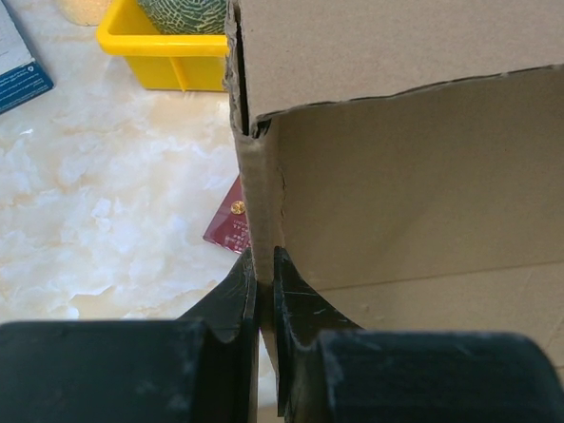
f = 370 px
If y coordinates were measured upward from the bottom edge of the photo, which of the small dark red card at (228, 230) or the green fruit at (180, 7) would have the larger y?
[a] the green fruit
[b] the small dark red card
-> a
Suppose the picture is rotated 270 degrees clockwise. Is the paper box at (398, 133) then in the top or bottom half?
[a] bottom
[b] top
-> b
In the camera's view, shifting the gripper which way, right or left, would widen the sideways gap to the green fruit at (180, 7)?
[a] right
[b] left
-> a
